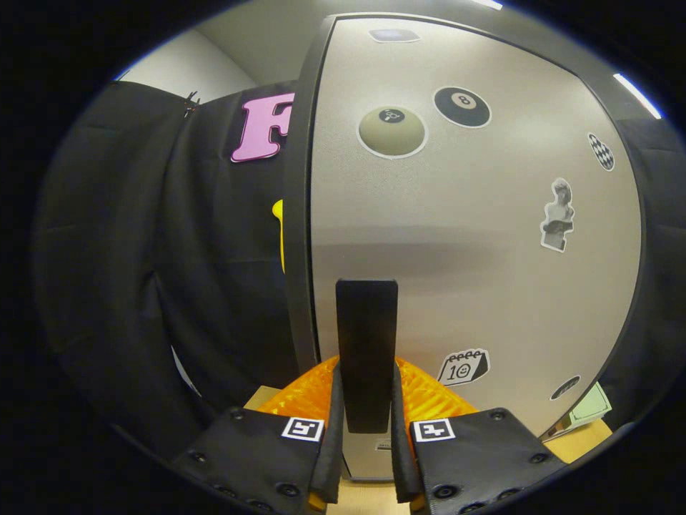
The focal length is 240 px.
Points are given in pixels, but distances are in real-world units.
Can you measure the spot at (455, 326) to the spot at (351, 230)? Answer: 0.100 metres
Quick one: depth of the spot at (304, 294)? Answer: 0.144 metres
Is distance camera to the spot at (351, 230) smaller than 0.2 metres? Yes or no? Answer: Yes
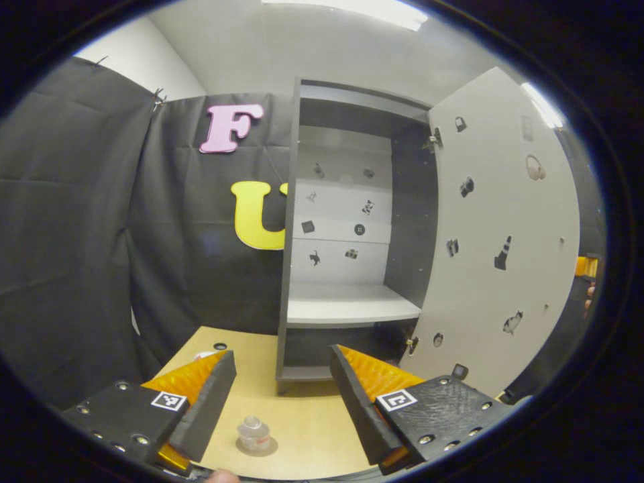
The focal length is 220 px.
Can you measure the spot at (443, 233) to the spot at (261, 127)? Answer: 0.896 metres
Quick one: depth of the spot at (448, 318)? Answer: 0.392 metres
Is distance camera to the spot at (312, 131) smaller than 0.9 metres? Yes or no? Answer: Yes
